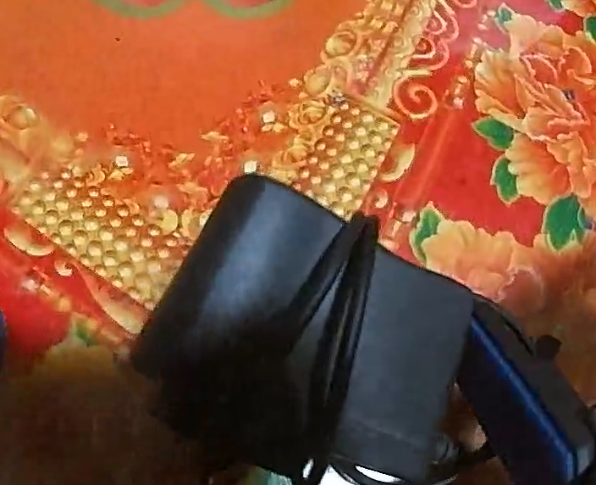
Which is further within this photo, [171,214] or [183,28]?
[183,28]

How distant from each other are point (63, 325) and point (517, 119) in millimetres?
157

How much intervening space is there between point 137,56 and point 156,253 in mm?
70

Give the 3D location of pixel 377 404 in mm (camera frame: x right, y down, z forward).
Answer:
(16, 31, 96)

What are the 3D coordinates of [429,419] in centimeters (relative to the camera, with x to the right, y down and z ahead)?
(2.7, 3.6, 9.9)

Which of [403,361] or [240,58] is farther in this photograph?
[240,58]

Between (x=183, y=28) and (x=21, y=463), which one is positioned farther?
(x=183, y=28)

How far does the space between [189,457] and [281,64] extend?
122mm

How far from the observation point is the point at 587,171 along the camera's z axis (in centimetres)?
16.2

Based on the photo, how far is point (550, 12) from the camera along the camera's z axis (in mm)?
193

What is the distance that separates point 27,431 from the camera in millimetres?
114

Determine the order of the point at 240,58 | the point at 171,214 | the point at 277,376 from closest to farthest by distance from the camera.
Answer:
the point at 277,376 → the point at 171,214 → the point at 240,58

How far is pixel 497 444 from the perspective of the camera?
0.305 feet

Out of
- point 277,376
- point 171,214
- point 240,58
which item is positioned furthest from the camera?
point 240,58

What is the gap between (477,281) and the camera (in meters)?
0.143

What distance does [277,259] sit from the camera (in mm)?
99

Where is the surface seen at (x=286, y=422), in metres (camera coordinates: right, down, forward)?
(-0.001, 0.034, 0.094)

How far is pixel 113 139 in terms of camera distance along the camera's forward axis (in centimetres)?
14.7

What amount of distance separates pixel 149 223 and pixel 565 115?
14.9cm

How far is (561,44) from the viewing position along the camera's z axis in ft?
0.608

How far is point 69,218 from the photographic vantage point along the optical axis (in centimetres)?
13.6

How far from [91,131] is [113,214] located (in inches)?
1.15

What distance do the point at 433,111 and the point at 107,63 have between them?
11.0 centimetres
